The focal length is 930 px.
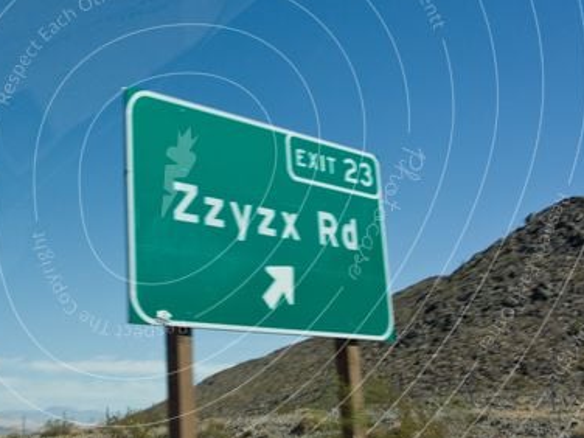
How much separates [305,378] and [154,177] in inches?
547

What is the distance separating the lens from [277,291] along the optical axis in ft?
26.4

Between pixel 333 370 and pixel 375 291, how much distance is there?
3.90 ft

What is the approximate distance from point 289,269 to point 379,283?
150 centimetres

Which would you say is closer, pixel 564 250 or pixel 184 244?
pixel 184 244

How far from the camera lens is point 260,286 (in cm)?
781

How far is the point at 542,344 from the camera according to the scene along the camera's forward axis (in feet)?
89.6

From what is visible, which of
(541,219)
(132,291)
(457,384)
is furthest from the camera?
(541,219)

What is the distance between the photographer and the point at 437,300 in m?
30.3

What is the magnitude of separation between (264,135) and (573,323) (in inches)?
836

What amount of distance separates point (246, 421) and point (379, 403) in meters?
6.72

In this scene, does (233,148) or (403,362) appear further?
(403,362)

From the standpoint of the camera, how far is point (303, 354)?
2451 cm

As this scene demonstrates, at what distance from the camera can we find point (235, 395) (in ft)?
59.2

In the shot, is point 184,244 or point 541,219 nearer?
point 184,244

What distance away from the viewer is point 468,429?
11.8 meters

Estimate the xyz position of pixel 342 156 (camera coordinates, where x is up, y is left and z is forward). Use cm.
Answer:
(61, -48, 923)

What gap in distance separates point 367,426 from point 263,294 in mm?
1773

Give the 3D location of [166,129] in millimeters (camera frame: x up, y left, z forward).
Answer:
(689, 967, 7140)

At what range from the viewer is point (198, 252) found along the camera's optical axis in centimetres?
717

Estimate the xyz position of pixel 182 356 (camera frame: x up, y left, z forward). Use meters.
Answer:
(-1.02, 0.81, 6.86)

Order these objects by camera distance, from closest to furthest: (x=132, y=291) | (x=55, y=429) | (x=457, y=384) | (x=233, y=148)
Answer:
(x=132, y=291)
(x=233, y=148)
(x=55, y=429)
(x=457, y=384)

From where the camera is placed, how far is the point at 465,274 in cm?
3392
